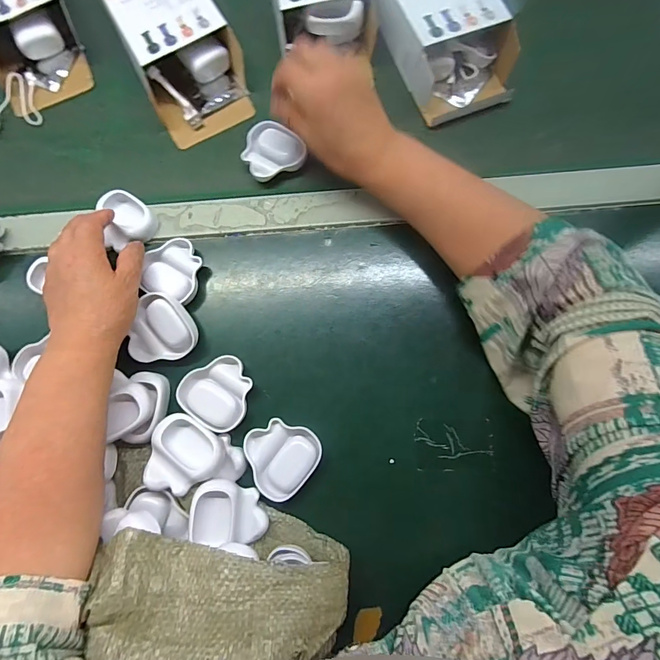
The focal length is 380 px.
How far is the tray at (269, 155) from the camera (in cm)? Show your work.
Edges: (250, 173), (302, 140)
Physical size: about 6.5 cm
Size in the image = sqrt((302 - 250)^2 + (173 - 140)^2) = 62 px
Distance from the camera = focal length * physical size / size in the image = 380 * 6.5 / 62 = 39.8 cm
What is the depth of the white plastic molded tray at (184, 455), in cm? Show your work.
Edges: (194, 419), (173, 494)
Physical size: about 6.6 cm
Size in the image = sqrt((194 - 173)^2 + (494 - 419)^2) = 78 px
Distance from the camera = focal length * physical size / size in the image = 380 * 6.6 / 78 = 32.2 cm
